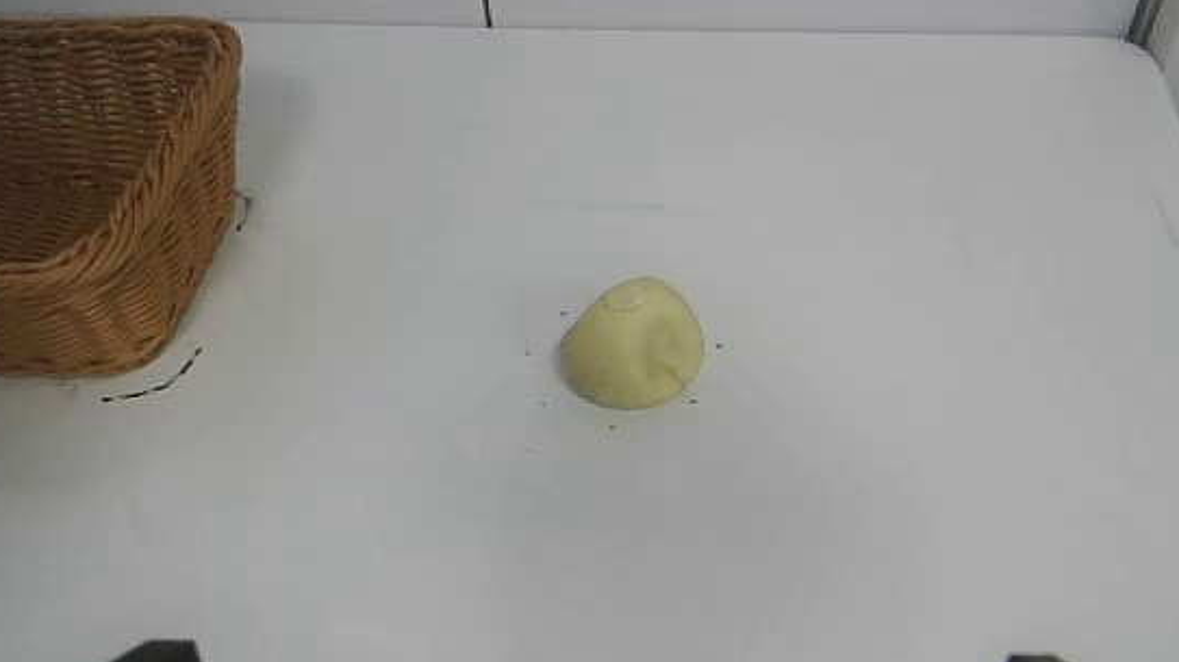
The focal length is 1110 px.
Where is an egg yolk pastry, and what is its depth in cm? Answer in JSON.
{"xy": [635, 344], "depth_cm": 47.0}
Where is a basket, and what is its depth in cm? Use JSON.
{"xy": [53, 198], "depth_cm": 59.4}
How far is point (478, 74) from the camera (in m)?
0.680
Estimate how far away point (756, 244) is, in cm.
56.7
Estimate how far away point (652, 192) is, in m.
0.598
